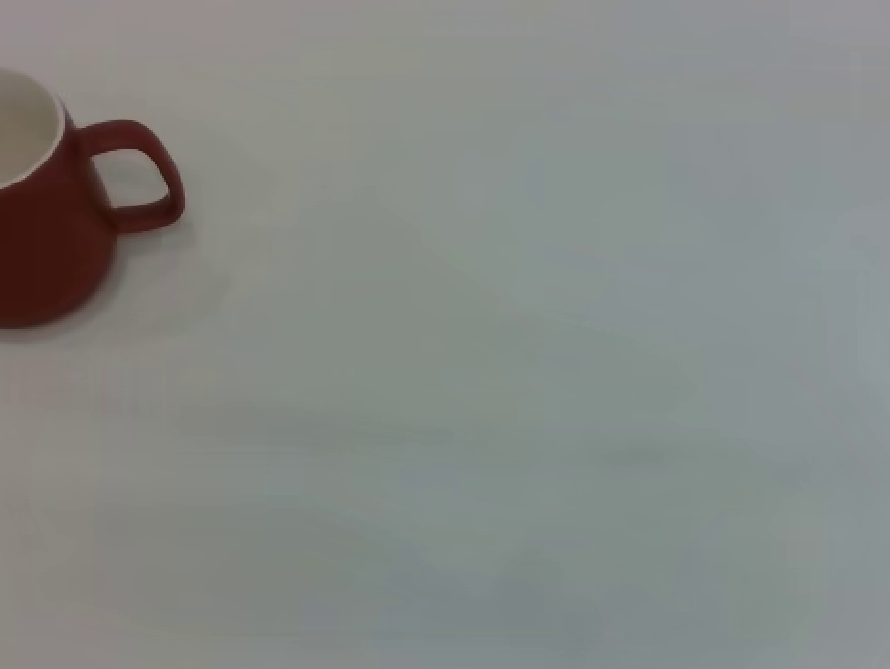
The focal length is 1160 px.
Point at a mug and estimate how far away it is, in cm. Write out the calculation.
Location: (29, 224)
Opposite edges: (59, 98), (59, 318)
Span in the image = 318 − 98 = 220 px
Physical span ≈ 10.1 cm
Distance = focal length × physical span ÷ span in the image = 1160 × 10.1 ÷ 220 = 53.3 cm
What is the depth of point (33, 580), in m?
0.48
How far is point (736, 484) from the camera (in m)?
0.54
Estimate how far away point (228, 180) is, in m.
0.60
